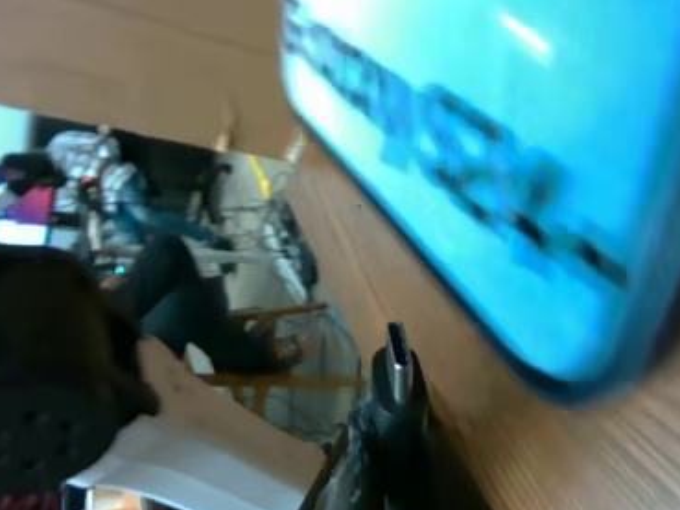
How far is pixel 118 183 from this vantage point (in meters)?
3.854

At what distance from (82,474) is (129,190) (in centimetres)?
379.6

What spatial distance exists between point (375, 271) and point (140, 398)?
0.418 metres

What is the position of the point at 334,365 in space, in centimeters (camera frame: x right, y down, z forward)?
(-1.3, 44.6, 245.8)

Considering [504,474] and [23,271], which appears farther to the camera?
[504,474]

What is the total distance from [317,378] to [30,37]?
1812 millimetres

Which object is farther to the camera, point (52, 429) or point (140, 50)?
point (140, 50)

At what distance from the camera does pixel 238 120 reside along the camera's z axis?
0.847m

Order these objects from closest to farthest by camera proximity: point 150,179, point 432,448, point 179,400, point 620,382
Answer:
point 432,448, point 179,400, point 620,382, point 150,179

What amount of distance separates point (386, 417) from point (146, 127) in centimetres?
78.8

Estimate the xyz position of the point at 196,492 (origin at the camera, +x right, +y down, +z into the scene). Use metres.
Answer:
(-0.077, 0.130, 0.341)

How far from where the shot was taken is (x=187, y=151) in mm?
3964

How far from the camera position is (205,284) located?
2125mm

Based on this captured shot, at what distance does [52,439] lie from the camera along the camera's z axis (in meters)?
0.260

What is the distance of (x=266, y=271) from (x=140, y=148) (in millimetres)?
1337

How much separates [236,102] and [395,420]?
794mm

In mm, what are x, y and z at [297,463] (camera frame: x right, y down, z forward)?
(-26, 134, 394)

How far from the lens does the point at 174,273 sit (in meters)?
2.176

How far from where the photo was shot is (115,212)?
373.0 centimetres

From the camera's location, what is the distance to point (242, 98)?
2.720 ft

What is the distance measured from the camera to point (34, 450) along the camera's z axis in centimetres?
26.0

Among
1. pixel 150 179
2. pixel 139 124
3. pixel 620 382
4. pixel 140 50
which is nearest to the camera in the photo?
pixel 620 382

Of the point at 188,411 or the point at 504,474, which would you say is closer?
the point at 188,411
